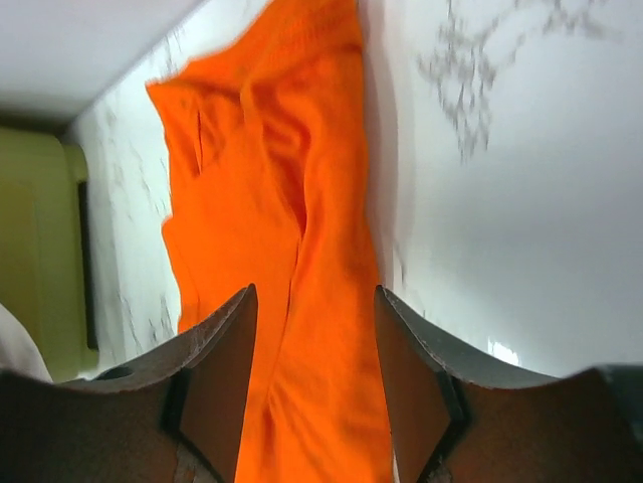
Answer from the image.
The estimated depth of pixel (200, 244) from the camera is 0.29 m.
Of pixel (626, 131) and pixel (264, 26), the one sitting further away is pixel (264, 26).
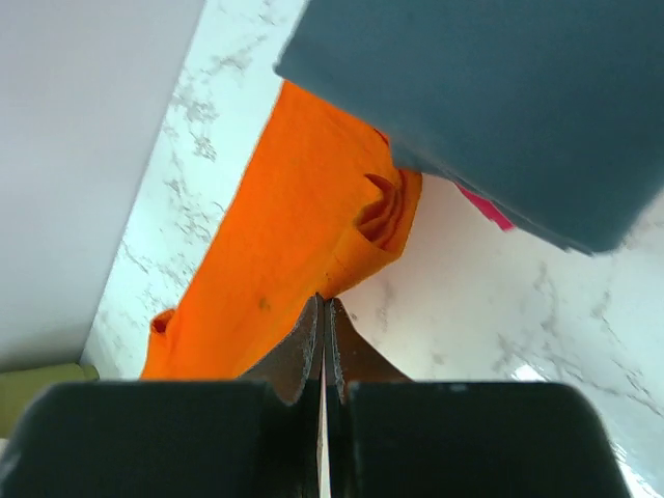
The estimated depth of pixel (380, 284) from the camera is 0.32 m.
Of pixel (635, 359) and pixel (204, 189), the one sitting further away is pixel (204, 189).
